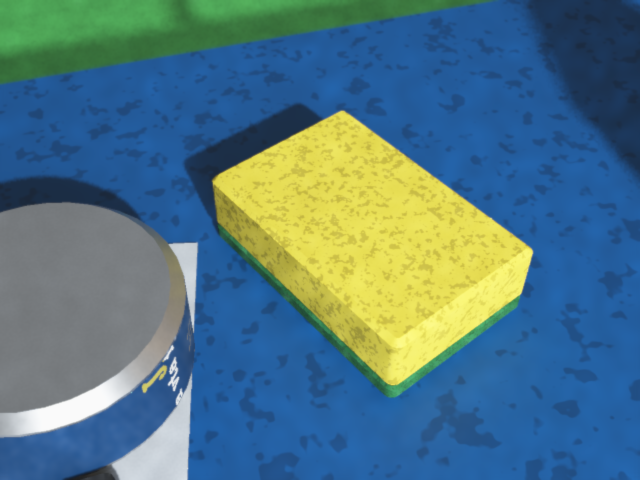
Pixel 117,477 is at a depth of 24.1 centimeters.
As the crow flies, the sponge at 370,249 to pixel 70,300 is 9.1 centimeters.
The camera is separated from the sponge at 370,249 by 26.5 centimeters.
Pixel 487,137 lies at a distance from pixel 242,191 of about 11.8 centimeters.
By my estimate, pixel 70,300 is 24.0 centimeters from the camera.
Taking depth into account, pixel 379,209 and pixel 91,193 are 11.6 centimeters apart.
Between pixel 487,137 and pixel 242,191, the one more in the foreground is pixel 242,191.
Along the camera's viewing axis, pixel 379,209 is 27.7 centimeters out.
